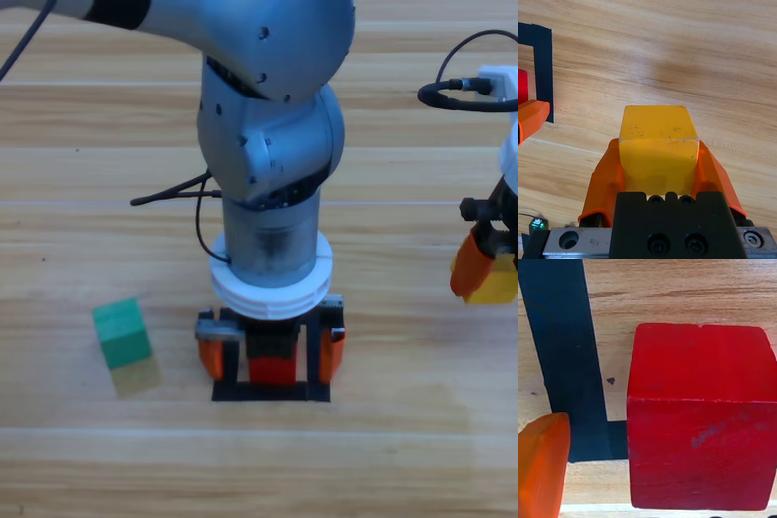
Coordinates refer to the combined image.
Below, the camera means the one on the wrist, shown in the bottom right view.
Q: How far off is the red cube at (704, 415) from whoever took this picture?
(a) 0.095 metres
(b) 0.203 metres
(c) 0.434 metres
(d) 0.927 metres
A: a
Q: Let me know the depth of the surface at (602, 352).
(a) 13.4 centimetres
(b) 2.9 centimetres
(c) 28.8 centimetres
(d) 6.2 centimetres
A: a
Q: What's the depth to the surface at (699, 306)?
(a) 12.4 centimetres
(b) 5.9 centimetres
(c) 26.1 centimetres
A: a
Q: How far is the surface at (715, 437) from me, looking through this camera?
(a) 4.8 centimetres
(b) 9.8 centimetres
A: b
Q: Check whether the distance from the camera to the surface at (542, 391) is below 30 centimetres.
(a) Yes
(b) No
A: a
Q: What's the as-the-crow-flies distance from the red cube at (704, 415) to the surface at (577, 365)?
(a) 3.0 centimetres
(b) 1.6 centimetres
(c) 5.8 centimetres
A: c
